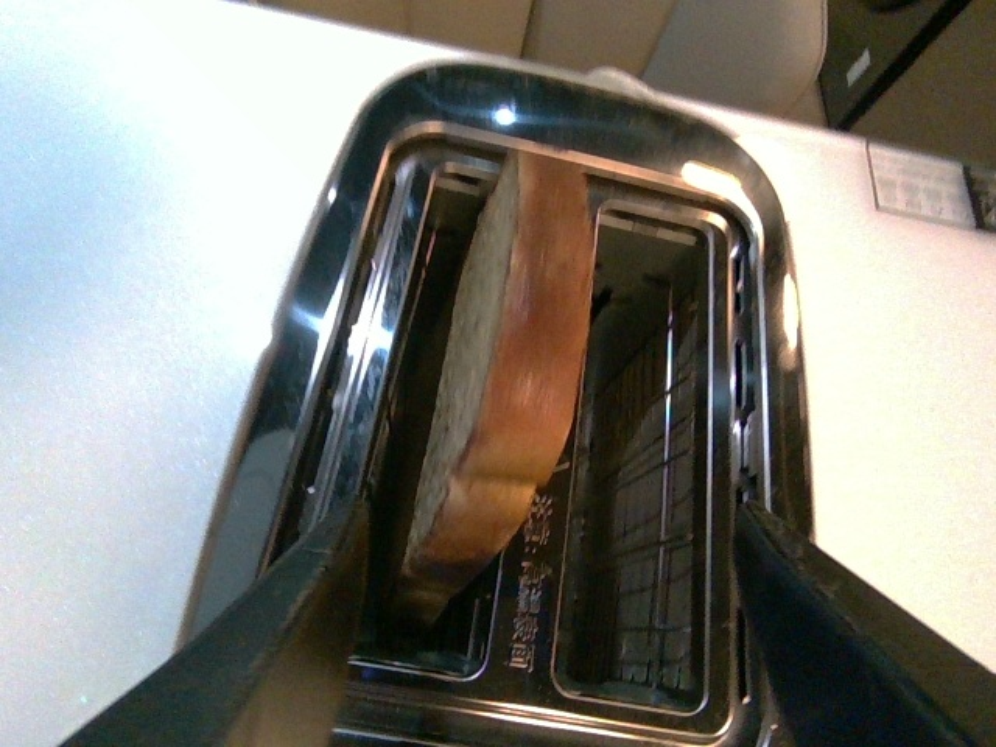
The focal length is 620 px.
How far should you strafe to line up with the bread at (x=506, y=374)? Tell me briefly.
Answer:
Roughly 0.6 cm to the left.
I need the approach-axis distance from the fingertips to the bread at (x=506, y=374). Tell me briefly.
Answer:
3.4 cm more.
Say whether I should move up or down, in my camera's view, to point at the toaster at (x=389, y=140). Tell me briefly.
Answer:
Should be up.
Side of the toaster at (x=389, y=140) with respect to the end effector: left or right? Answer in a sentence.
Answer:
The answer is left.
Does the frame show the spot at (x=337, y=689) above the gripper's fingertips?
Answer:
No.
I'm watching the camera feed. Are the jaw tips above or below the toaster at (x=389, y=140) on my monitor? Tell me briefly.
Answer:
In the picture, the jaw tips are below the toaster at (x=389, y=140).
